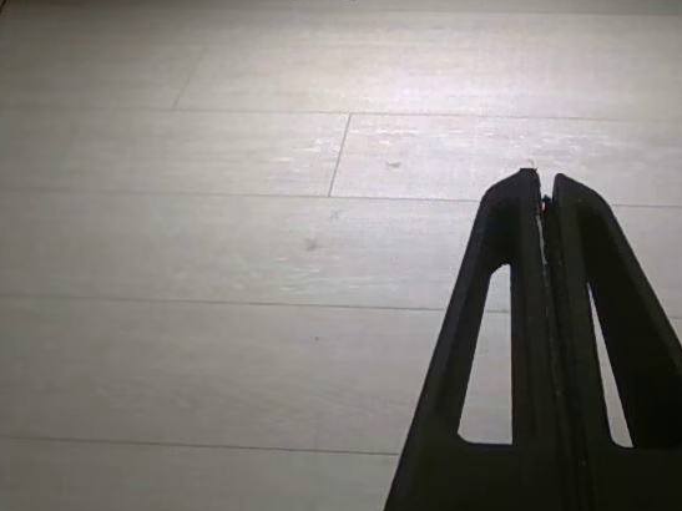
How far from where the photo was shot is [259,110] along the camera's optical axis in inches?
50.31

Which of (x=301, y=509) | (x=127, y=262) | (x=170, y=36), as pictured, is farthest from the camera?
(x=170, y=36)

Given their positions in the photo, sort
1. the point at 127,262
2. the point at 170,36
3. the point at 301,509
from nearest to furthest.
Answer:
the point at 301,509, the point at 127,262, the point at 170,36

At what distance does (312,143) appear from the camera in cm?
120.5

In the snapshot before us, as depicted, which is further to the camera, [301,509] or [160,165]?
[160,165]

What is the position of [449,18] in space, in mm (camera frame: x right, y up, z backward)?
(196, 423, -1417)

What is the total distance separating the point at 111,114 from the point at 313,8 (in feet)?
1.36

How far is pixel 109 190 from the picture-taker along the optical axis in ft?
3.90

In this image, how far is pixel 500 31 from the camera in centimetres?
137.0

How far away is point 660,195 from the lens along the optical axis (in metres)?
1.05

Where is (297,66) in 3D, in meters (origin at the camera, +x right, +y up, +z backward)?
(-0.065, 0.312, -1.352)

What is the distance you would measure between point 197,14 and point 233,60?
7.01 inches

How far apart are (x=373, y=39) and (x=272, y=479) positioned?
81.9 cm

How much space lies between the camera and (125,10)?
1.53 meters

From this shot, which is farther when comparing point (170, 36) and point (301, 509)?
point (170, 36)

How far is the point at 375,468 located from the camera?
838 millimetres

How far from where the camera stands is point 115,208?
1.16 m

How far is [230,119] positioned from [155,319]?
1.262 ft

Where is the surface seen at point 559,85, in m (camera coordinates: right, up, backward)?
(0.350, 0.272, -1.248)

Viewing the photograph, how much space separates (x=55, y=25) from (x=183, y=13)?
224mm

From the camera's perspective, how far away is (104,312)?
103.9 cm

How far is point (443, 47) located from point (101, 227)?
618 mm
